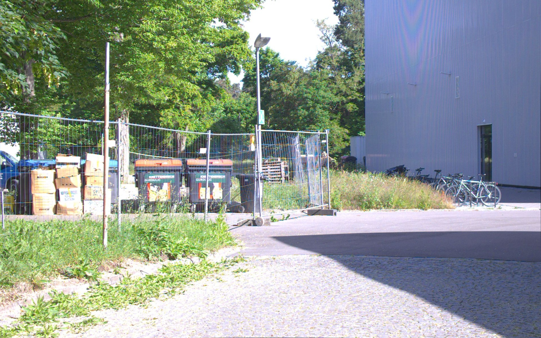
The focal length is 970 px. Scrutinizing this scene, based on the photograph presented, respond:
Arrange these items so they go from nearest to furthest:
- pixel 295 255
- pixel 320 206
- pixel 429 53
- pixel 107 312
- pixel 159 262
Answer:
pixel 107 312 < pixel 159 262 < pixel 295 255 < pixel 320 206 < pixel 429 53

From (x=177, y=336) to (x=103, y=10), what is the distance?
1921 cm

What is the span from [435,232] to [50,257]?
9.24m

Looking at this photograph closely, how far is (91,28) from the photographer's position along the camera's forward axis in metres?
28.0

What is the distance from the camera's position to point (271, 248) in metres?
16.1

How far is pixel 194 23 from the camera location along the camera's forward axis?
74.7 feet

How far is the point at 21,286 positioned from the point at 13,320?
807mm

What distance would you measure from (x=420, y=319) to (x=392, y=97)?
2459 inches

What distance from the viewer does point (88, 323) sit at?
351 inches

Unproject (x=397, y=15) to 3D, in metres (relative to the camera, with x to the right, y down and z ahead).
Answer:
(9.21, -10.64, 68.98)

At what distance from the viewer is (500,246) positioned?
52.4 ft

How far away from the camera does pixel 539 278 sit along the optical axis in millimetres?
11911

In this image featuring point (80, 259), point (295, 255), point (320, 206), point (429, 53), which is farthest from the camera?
point (429, 53)

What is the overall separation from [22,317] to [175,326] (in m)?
1.76

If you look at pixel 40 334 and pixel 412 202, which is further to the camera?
pixel 412 202

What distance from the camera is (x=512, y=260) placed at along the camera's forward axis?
13.8 meters

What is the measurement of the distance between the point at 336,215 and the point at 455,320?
14.5 m

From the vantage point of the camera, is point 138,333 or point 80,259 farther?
point 80,259

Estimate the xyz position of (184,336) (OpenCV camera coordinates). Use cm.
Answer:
(-70, 141, 801)

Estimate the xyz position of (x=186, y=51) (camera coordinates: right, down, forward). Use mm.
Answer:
(-2207, -3063, 26049)

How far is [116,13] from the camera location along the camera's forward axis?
28321 millimetres

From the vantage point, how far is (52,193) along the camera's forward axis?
24.8m

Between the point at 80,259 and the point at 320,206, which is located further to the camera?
the point at 320,206
